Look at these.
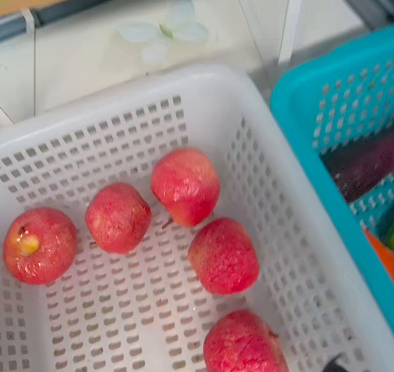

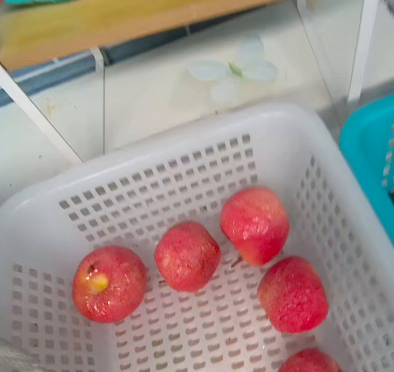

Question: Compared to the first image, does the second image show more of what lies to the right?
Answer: No

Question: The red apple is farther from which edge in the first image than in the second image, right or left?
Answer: Right

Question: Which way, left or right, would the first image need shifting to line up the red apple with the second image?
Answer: Right

